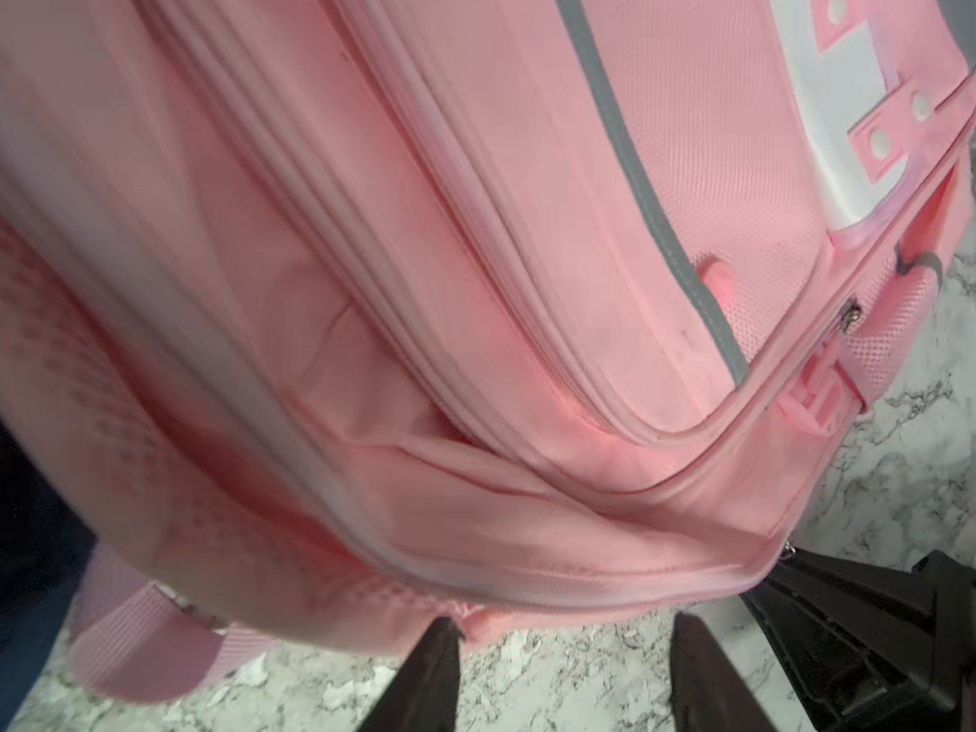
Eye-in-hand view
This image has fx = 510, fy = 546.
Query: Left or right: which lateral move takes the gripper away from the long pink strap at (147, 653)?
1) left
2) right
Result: 2)
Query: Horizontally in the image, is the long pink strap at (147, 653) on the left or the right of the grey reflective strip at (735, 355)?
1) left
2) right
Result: 1)
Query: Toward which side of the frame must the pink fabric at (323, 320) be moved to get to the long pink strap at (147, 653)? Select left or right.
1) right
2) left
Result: 2)
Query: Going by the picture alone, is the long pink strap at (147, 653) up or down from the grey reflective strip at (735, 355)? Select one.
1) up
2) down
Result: 2)
